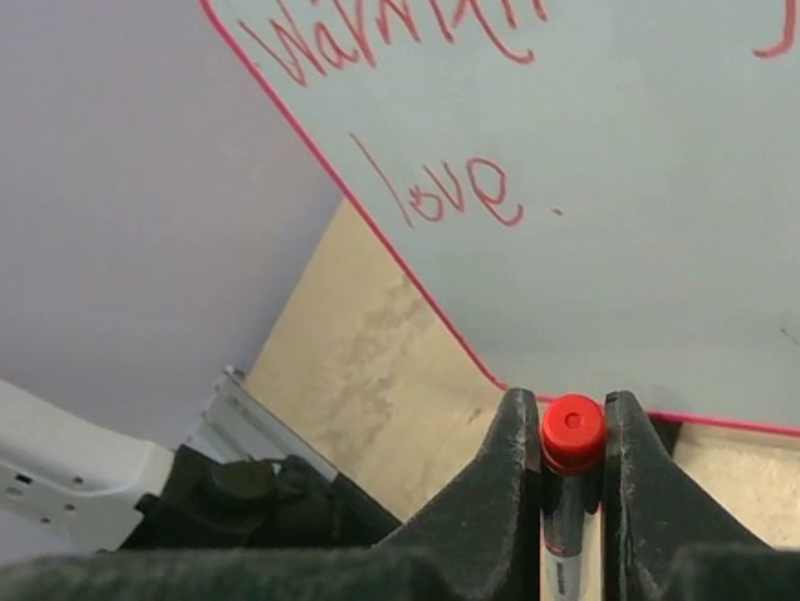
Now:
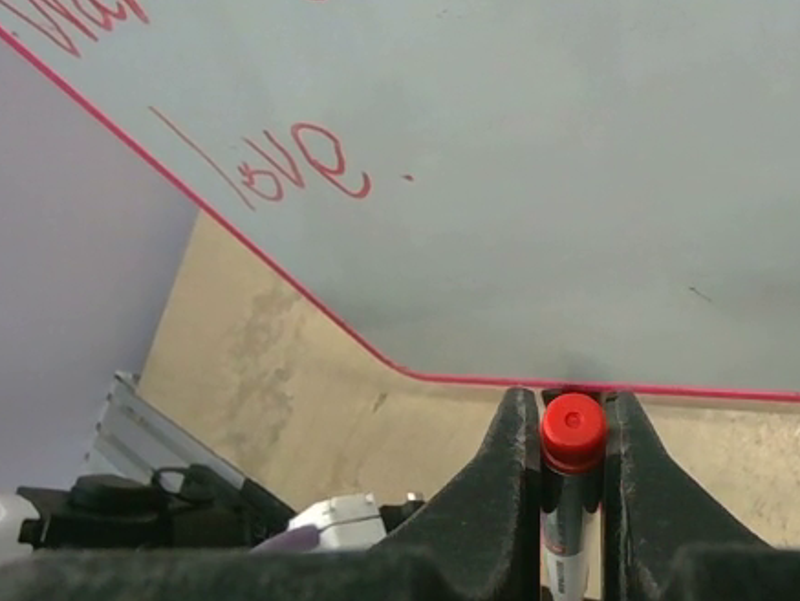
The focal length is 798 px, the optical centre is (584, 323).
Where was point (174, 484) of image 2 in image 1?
[270, 471]
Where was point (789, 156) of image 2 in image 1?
out of view
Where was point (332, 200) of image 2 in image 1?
[484, 225]
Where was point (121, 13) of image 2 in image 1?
[355, 57]
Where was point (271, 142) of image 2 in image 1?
[446, 171]
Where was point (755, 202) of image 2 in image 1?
out of view
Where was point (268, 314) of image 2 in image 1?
[377, 328]
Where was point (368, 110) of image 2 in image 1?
[539, 153]
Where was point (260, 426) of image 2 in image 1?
[358, 427]
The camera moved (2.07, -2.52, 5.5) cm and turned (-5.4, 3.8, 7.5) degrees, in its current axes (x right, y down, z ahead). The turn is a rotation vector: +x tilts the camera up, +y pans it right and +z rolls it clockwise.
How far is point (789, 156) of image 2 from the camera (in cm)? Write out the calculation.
In image 1: out of view, so can't triangulate
Estimated depth ~ 21.2 cm
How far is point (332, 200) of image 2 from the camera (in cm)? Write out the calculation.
In image 1: (484, 225)
Lens distortion: small
Without the rotation = (484, 225) rotated by (5.4, -3.8, -7.5) degrees = (411, 164)
Shift in x = 411 - 332 = 79 px
Pixels from centre = 411 - 584 = -173 px
Depth = (focal length * move right - pixels from centre * move ahead) / shift = (798 * 2.07 - (-173) * 5.5) / 79 = (1651.86 - (-951.5)) / 79 = 2603.36 / 79 = 33.0 cm
